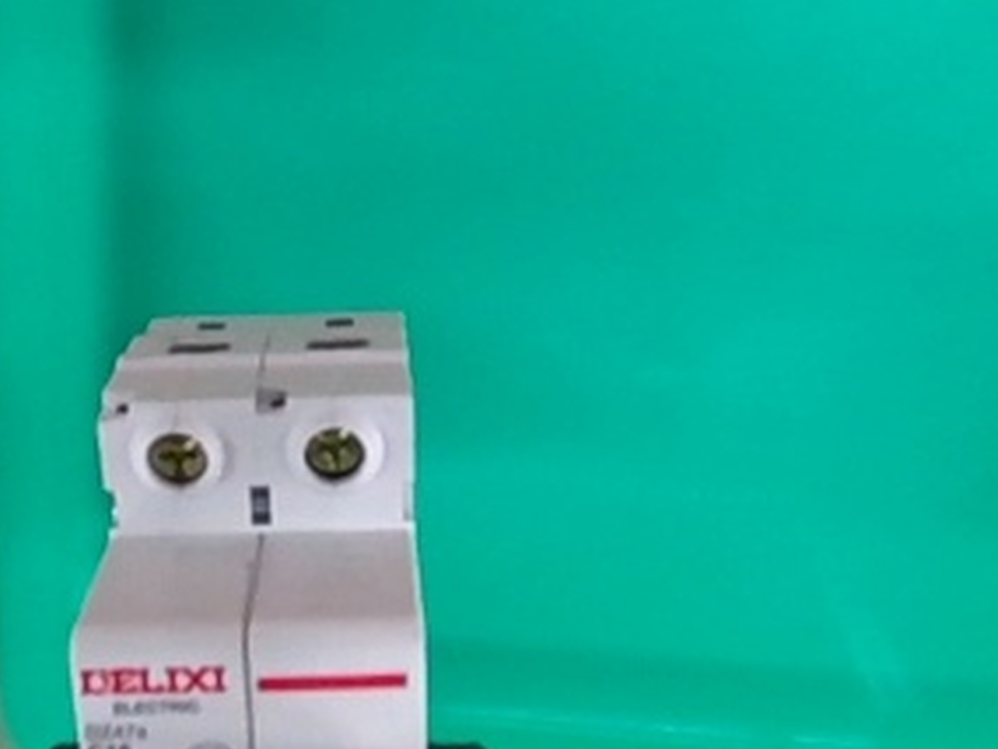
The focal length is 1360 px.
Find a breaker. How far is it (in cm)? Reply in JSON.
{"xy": [264, 649], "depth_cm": 13.7}
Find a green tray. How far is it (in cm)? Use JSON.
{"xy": [803, 355], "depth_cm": 33.5}
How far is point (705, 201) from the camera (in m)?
0.323
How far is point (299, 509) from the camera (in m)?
0.155
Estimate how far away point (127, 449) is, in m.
0.153
